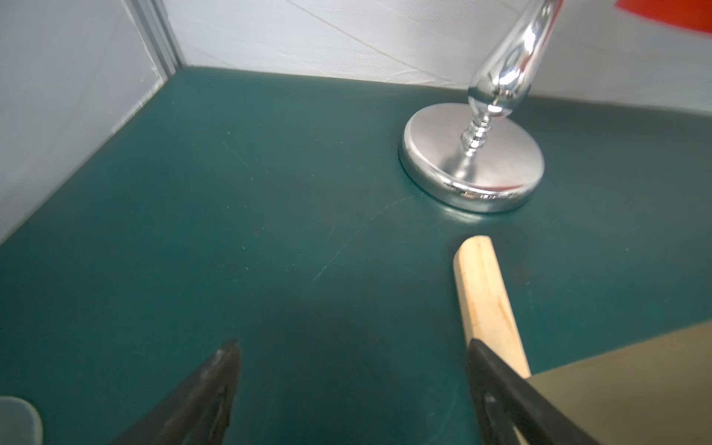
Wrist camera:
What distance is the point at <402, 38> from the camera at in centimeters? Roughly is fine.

Roughly 35 centimeters from the viewpoint.

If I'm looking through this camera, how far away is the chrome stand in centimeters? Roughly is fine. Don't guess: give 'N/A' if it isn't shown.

I'd say 24 centimeters.

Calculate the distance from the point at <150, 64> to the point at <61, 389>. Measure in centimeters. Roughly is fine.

Looks like 40 centimeters.

